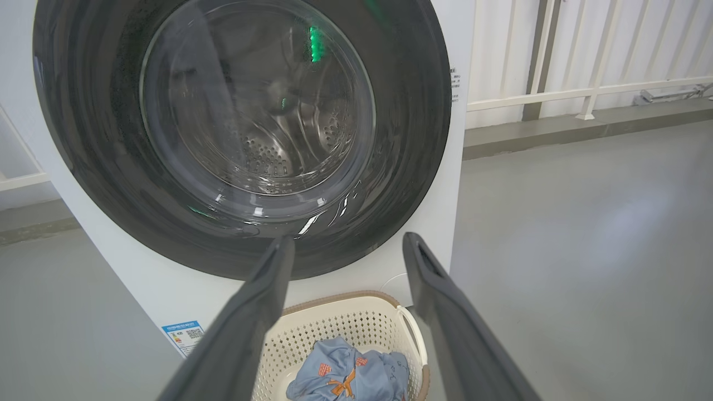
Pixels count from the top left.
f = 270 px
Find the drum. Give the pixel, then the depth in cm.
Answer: 267,150, 43.3 centimetres
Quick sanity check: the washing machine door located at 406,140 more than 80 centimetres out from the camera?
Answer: No.
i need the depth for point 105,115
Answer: The camera is 31.2 centimetres from point 105,115.
